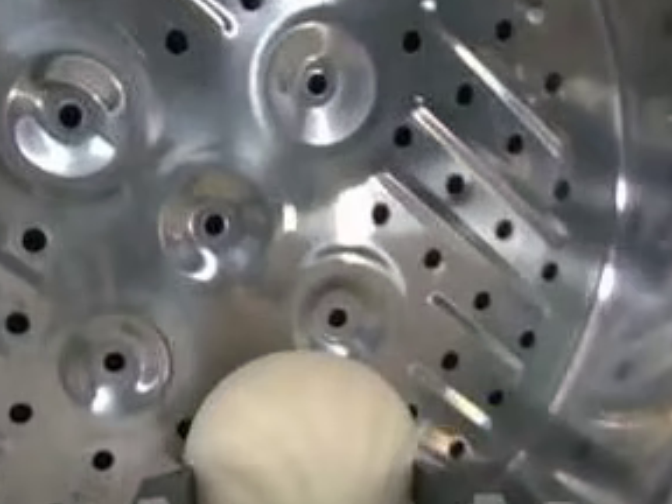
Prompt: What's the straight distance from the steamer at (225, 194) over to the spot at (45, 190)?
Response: approx. 5.1 centimeters

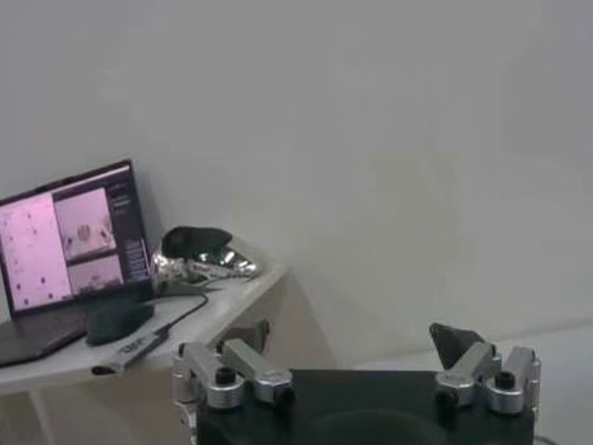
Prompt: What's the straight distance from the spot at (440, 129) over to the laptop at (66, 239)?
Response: approx. 73.9 centimeters

